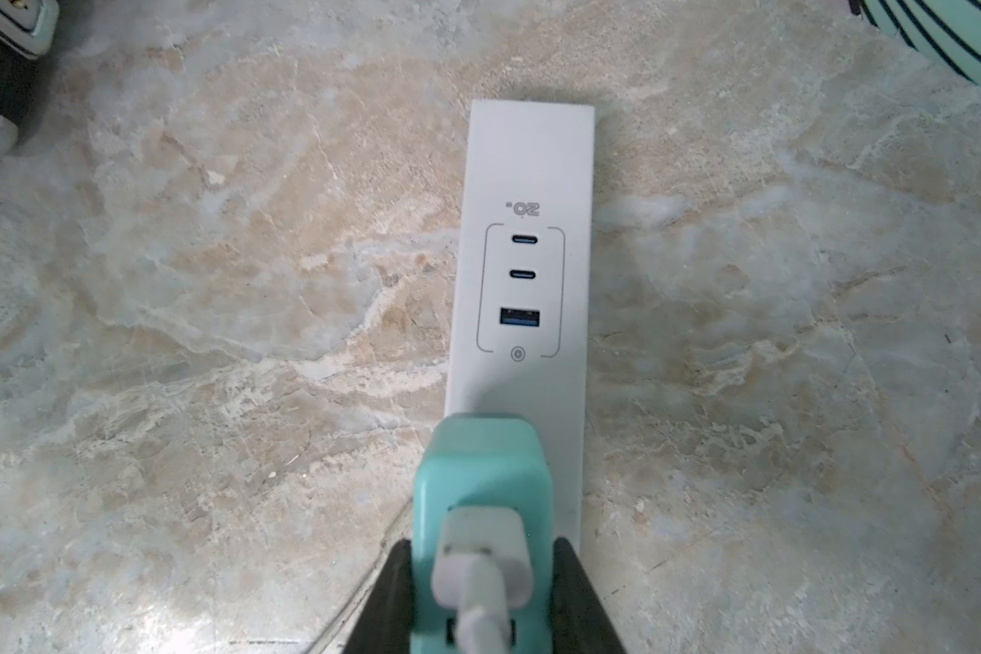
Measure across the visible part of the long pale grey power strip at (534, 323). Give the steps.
Real size ≈ 4.2 cm
Edge pixels: (452, 320), (586, 325)
Size in pixels = √((586 − 452)² + (325 − 320)²) = 134 px
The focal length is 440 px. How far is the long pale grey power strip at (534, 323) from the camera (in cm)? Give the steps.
Distance = focal length × real size / size in pixels = 440 × 4.2 / 134 = 13.8 cm
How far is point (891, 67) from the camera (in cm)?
19.0
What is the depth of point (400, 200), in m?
0.180
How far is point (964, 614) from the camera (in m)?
0.154
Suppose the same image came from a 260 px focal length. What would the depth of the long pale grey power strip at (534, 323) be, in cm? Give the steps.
Distance = focal length × real size / size in pixels = 260 × 4.2 / 134 = 8.1 cm
